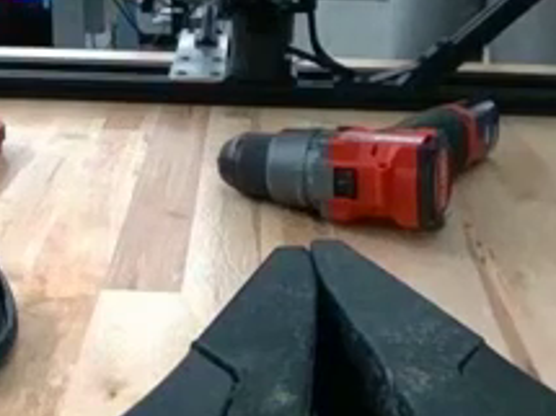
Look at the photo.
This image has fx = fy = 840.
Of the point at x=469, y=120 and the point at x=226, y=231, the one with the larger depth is the point at x=469, y=120.
